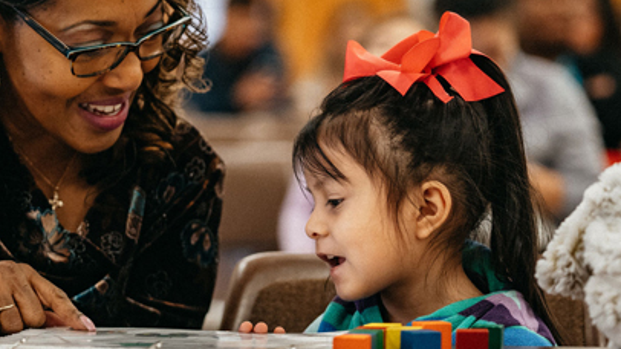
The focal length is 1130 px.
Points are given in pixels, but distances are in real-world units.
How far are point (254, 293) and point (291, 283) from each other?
54 mm

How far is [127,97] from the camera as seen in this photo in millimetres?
1476

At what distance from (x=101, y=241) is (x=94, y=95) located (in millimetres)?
204

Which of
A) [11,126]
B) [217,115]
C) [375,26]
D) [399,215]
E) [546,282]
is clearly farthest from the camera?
[217,115]

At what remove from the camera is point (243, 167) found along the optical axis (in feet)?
9.34

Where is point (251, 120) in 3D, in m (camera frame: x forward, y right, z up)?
(5.82, -0.30, 0.28)

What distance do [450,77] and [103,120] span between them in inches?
17.6

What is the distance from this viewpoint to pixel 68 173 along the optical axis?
1576 millimetres

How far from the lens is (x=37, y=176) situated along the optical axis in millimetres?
1553

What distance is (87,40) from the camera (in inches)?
55.3

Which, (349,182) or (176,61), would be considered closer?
(349,182)

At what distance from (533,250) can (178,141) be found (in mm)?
535

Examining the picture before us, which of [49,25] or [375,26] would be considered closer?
[49,25]

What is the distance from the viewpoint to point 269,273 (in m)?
1.61

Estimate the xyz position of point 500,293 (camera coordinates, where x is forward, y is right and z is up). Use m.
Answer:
(1.28, 0.21, -0.13)

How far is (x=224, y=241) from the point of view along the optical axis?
282cm

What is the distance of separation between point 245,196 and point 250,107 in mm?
4068

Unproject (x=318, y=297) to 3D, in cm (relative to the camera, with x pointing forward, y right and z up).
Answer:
(157, 1, -17)

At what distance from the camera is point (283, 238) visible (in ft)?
8.71

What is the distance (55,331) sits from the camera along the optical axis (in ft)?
3.70

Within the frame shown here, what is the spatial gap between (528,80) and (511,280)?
178 centimetres

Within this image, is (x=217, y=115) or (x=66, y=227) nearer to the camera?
(x=66, y=227)

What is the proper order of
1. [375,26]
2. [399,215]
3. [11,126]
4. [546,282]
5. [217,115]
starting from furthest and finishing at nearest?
[217,115] → [375,26] → [11,126] → [399,215] → [546,282]
